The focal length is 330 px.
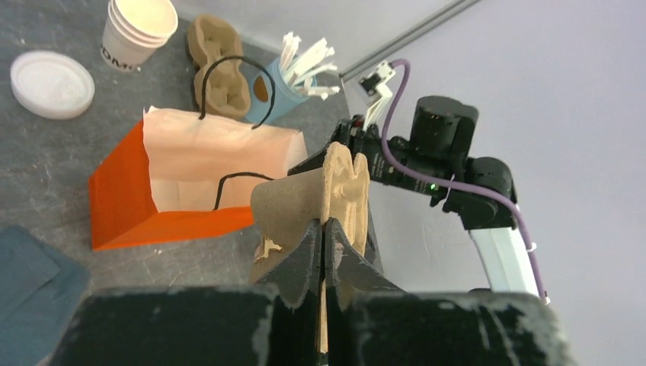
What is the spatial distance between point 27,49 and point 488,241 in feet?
2.344

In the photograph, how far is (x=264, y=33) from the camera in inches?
33.91

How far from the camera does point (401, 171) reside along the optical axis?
401mm

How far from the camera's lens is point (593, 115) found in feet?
2.295

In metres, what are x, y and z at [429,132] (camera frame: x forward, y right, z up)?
(0.369, 0.113, 0.058)

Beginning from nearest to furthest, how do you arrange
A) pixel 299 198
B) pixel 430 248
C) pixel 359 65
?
pixel 299 198
pixel 430 248
pixel 359 65

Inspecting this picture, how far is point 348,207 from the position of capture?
0.570ft

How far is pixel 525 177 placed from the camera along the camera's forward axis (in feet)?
2.567

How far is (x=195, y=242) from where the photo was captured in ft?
1.982

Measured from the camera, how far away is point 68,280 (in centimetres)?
45.2

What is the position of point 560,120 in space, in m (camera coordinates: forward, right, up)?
(0.737, 0.525, 0.143)

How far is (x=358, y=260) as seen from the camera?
0.315ft

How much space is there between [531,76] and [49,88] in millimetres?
941

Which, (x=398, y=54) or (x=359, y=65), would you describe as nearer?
(x=398, y=54)

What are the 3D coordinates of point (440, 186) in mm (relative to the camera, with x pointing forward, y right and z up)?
(391, 134, -3)

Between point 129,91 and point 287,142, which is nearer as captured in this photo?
point 287,142

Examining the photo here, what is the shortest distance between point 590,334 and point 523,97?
54.7cm

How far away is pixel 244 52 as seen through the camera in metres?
0.822

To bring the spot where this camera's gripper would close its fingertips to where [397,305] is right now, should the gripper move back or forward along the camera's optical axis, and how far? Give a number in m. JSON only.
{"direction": "back", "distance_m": 0.117}

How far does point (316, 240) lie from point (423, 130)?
0.290m

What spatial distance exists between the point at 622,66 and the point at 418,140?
608 millimetres

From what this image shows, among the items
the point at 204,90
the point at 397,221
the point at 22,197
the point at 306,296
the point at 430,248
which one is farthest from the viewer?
the point at 397,221

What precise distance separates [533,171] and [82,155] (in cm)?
90.8

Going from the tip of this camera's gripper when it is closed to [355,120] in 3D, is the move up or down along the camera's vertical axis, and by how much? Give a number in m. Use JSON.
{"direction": "up", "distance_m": 0.098}

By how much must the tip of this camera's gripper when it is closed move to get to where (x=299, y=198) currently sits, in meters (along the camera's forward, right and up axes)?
(0.009, -0.012, 0.012)

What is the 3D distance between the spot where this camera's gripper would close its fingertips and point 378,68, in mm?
291
